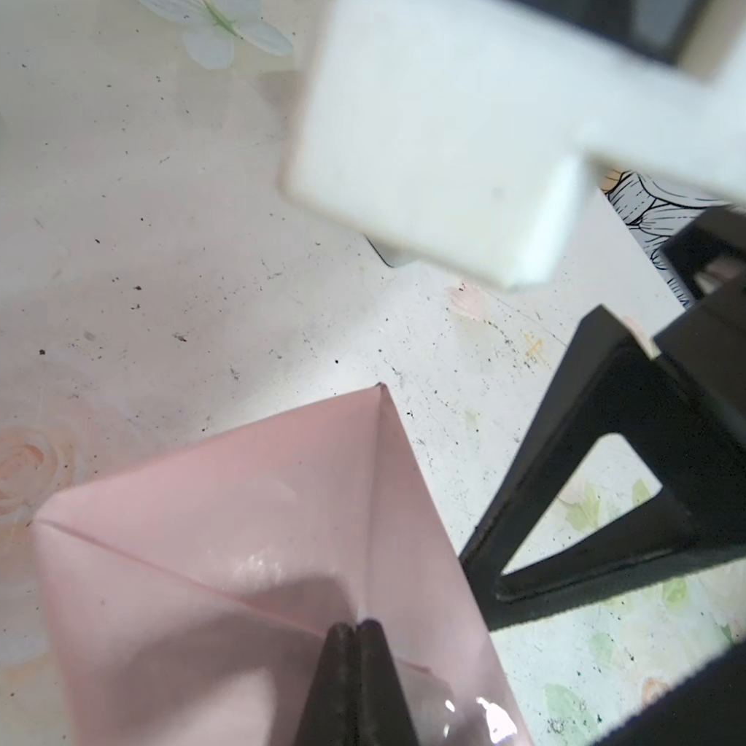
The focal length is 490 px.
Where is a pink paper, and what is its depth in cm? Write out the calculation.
Pixel: (269, 534)
Edge pixels: (75, 724), (468, 589)
Size in the image = √((468 − 75)² + (724 − 589)²) = 416 px
Physical size ≈ 7.8 cm
Depth = focal length × physical size ÷ size in the image = 490 × 7.8 ÷ 416 = 9.2 cm
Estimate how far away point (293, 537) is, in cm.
9.9
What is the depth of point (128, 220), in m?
0.256
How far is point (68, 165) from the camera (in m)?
0.251
